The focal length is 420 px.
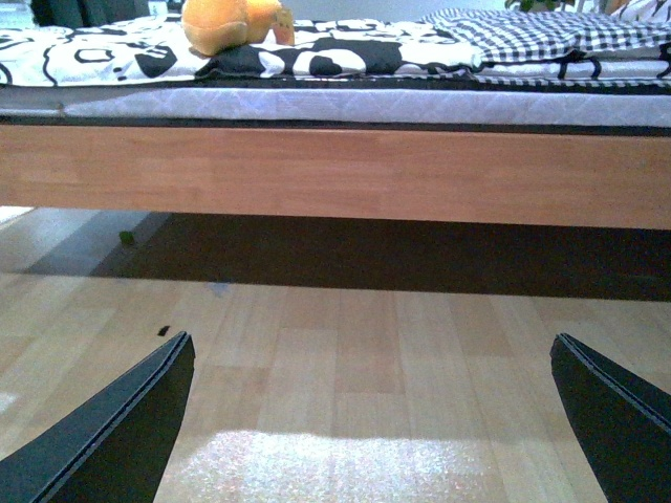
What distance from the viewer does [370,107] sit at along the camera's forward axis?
0.745 meters

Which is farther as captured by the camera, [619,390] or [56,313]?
[56,313]

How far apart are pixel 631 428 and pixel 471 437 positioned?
0.680 m

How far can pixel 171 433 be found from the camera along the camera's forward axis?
0.291 ft

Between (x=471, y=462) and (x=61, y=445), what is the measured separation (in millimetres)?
689

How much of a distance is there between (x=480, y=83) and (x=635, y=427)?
2.594 ft

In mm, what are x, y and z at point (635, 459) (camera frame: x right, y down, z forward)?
(56, 38, 77)

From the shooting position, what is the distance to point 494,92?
2.368ft

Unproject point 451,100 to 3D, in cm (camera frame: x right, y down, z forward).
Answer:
(20.3, -27.4, 73.0)

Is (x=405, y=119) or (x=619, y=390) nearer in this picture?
(x=619, y=390)

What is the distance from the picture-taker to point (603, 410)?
85mm

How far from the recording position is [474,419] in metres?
0.714

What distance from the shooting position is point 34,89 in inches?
30.75

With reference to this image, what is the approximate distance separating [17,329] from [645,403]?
3.740 feet

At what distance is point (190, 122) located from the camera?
2.526 feet

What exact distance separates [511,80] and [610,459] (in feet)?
2.629

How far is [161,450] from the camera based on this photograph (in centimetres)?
8.5

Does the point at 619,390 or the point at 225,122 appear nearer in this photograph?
the point at 619,390

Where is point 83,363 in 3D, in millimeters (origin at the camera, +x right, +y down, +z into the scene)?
(-510, 217, 836)

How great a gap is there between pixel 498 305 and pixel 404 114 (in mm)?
516

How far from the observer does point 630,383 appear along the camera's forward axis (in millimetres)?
82
